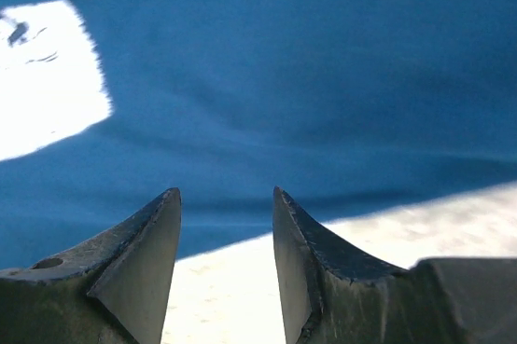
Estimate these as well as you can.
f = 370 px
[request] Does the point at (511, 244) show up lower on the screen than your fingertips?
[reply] Yes.
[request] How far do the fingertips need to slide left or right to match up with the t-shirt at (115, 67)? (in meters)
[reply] 0.070 meters left, approximately.
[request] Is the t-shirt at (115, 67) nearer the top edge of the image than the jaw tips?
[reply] Yes.
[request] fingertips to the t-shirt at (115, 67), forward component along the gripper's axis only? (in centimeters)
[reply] Still 10.1 centimeters.
